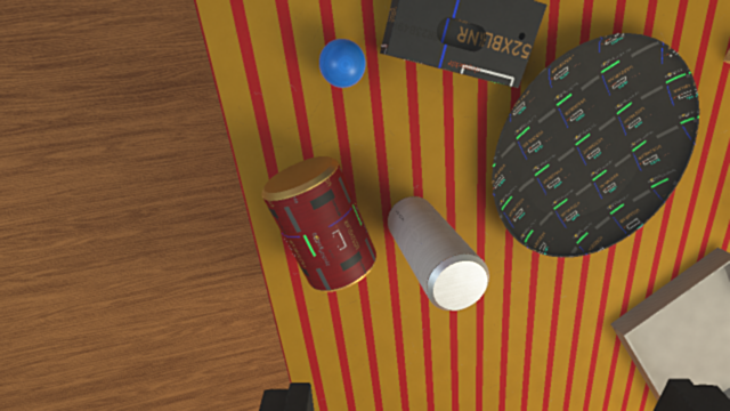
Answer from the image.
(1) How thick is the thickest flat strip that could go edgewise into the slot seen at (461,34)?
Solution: 0.022m
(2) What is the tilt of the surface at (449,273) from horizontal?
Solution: 1 deg
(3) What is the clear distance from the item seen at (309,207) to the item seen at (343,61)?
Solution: 0.062m
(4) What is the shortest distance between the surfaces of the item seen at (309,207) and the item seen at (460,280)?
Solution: 0.023m
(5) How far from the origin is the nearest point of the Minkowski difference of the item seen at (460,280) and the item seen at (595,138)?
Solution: 0.062m
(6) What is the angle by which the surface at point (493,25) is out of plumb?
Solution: 90 deg
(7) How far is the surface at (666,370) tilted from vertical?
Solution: 90 deg
